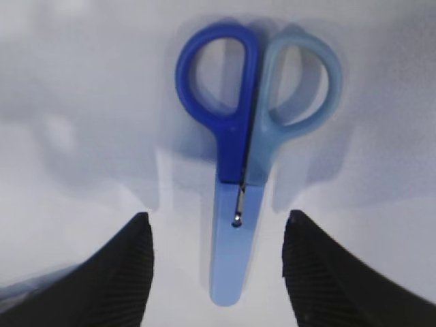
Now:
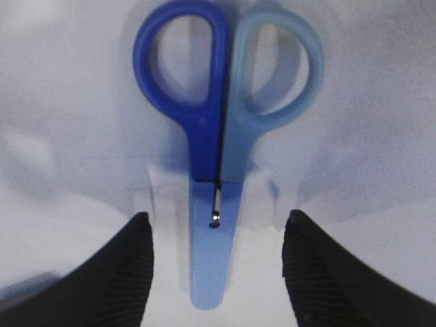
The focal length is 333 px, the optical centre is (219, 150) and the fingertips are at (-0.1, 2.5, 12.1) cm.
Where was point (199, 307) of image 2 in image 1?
[218, 304]
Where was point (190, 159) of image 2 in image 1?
[218, 163]
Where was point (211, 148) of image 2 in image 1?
[238, 153]
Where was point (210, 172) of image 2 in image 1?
[235, 175]
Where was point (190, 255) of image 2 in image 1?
[212, 252]
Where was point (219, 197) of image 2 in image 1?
[242, 199]
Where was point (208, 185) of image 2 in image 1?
[233, 187]
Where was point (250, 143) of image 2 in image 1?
[273, 150]
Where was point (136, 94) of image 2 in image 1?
[175, 104]
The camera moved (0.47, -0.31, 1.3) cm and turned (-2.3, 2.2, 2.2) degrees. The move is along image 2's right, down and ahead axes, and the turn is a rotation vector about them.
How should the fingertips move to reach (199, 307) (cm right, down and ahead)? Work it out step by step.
Match in image 1: (218, 304)
Lens distortion: small
Without the rotation = (218, 304) rotated by (2.3, -2.2, -2.2) degrees = (211, 288)
Shift in y = 288 − 307 = -19 px
Pixels from centre = 288 − 150 = 138 px
Depth = (focal length × move down − pixels from centre × move ahead) ÷ shift = (333 × (-0.31) − 138 × 1.3) ÷ (-19) = (-103.23 − 179.4) ÷ (-19) = -282.63 ÷ (-19) = 14.9 cm
Right of the camera = (x − centre x) × depth ÷ focal length = (199 − 219) × 14.9 ÷ 333 = -0.9 cm
Down from the camera = (y − centre y) × depth ÷ focal length = (307 − 150) × 14.9 ÷ 333 = 7.0 cm
Offset = (right, down, depth) − fingertips = (-0.9, 7.0, 14.9) − (-0.1, 2.5, 12.1) = (-0.8, 4.5, 2.8) cm
Between the fingers? no
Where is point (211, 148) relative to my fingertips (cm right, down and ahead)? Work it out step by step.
Match in image 1: (238, 153)
Lens distortion: small
Without the rotation = (238, 153) rotated by (2.3, -2.2, -2.2) degrees = (225, 139)
Shift in x = 225 − 211 = 14 px
Pixels from centre = 225 − 219 = 6 px
Depth = (focal length × move right − pixels from centre × move ahead) ÷ shift = (333 × 0.47 − 6 × 1.3) ÷ 14 = (156.51 − 7.8) ÷ 14 = 148.71 ÷ 14 = 10.6 cm
Right of the camera = (x − centre x) × depth ÷ focal length = (211 − 219) × 10.6 ÷ 333 = -0.3 cm
Down from the camera = (y − centre y) × depth ÷ focal length = (148 − 150) × 10.6 ÷ 333 = -0.1 cm
Offset = (right, down, depth) − fingertips = (-0.3, -0.1, 10.6) − (-0.1, 2.5, 12.1) = (-0.2, -2.6, -1.5) cm
Between the fingers? no
